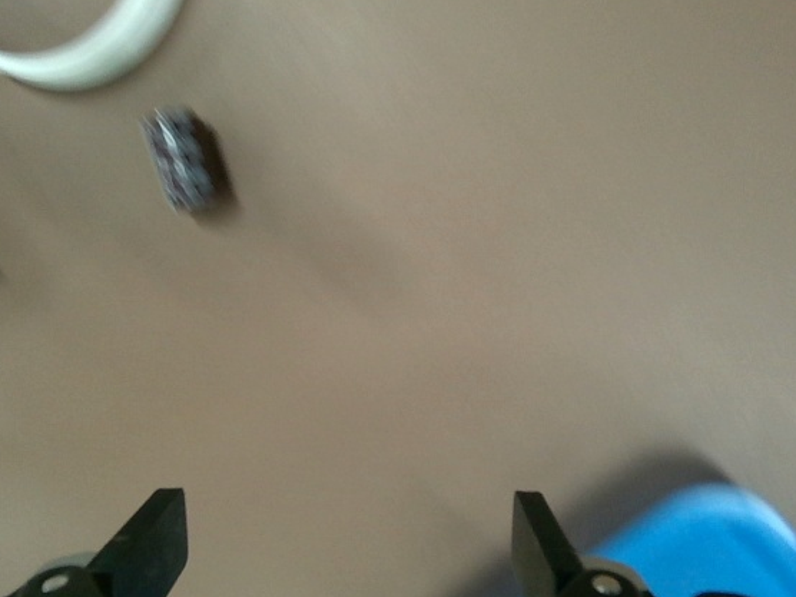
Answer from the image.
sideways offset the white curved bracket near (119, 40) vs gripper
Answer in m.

0.132 metres left

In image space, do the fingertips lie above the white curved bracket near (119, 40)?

no

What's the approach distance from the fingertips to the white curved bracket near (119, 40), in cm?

14.8 centimetres

